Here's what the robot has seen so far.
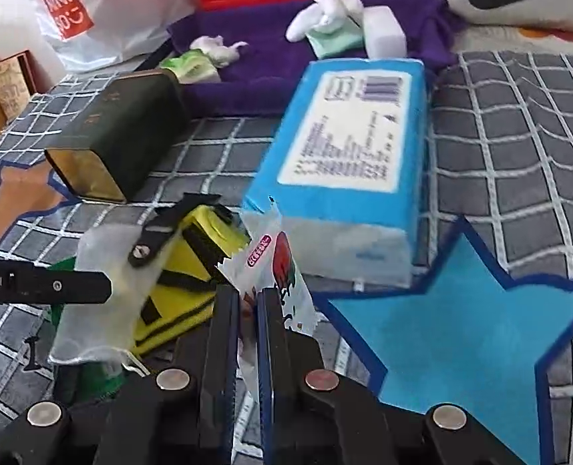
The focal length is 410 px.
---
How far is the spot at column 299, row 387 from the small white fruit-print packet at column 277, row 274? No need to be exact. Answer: 6 cm.
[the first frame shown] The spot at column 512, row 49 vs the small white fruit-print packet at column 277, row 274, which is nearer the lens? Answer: The small white fruit-print packet at column 277, row 274.
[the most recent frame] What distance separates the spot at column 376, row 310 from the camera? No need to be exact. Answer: 22 cm.
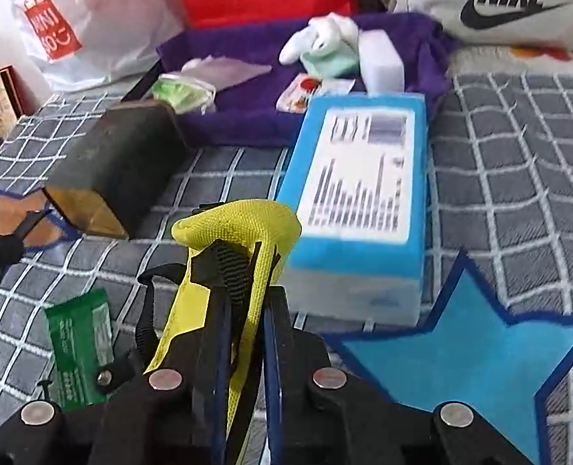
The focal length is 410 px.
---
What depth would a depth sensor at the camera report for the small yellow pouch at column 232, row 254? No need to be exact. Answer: 14 cm.
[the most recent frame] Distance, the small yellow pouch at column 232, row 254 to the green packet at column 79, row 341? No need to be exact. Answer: 20 cm.
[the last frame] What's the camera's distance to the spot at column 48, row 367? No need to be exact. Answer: 26 cm.
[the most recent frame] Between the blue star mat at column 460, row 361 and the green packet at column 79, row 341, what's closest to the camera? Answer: The blue star mat.
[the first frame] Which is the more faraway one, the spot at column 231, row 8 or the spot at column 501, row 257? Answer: The spot at column 231, row 8.
